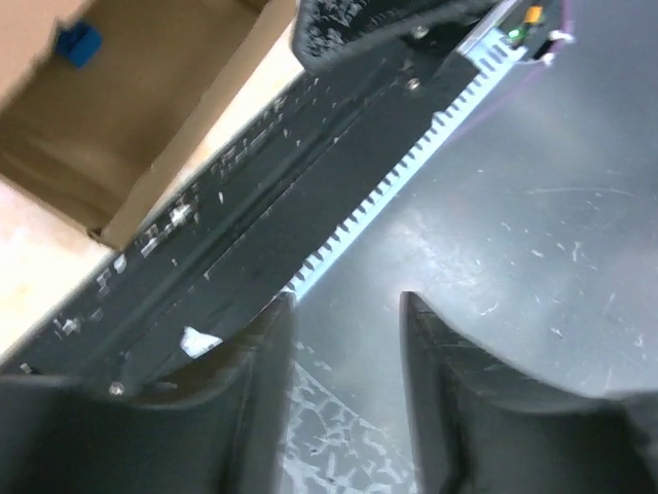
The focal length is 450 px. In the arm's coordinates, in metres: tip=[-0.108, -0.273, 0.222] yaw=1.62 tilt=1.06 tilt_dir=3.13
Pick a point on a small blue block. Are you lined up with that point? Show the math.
Small blue block: at (77, 43)
Spot straight below the gripper: (320, 321)
Error right in the picture ≈ -0.204 m
Error up in the picture ≈ 0.224 m
Picture right, in the arm's axes = (cos(yaw), sin(yaw)) = (cos(1.62), sin(1.62)) = (-0.049, 0.999)
Picture up, in the arm's axes = (-sin(yaw), cos(yaw)) = (-0.999, -0.049)
Move = error right * picture right + error up * picture up = -0.204 * (-0.049, 0.999) + 0.224 * (-0.999, -0.049) = (-0.214, -0.215) m
Goal = tip + move = (-0.108, -0.273) + (-0.214, -0.215) = (-0.322, -0.488) m
Distance to move = sqrt((-0.214)^2 + (-0.215)^2) = 0.303 m
Lined up (within 0.02 m)? 0.303 >= 0.02, so no
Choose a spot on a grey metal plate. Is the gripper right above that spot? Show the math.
Grey metal plate: at (562, 227)
Spot straight below the gripper: (320, 321)
Error right in the picture ≈ 0.209 m
Error up in the picture ≈ 0.080 m
Picture right, in the arm's axes = (cos(yaw), sin(yaw)) = (cos(1.62), sin(1.62)) = (-0.049, 0.999)
Picture up, in the arm's axes = (-sin(yaw), cos(yaw)) = (-0.999, -0.049)
Move = error right * picture right + error up * picture up = 0.209 * (-0.049, 0.999) + 0.080 * (-0.999, -0.049) = (-0.090, 0.205) m
Goal = tip + move = (-0.108, -0.273) + (-0.090, 0.205) = (-0.198, -0.068) m
Distance to move = sqrt((-0.090)^2 + 0.205^2) = 0.224 m
Lined up (within 0.02 m)? 0.224 >= 0.02, so no
